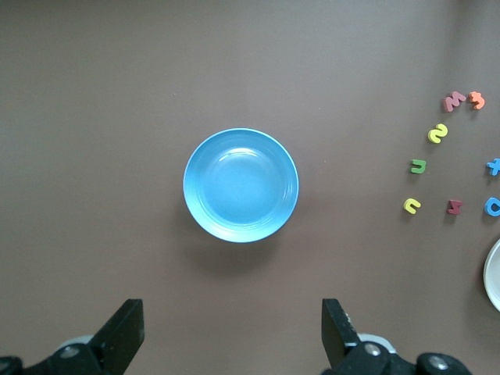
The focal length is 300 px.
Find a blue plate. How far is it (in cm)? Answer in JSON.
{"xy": [240, 175], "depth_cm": 53.5}
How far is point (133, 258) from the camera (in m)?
0.562
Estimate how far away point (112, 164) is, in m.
0.537
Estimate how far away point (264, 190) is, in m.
0.538
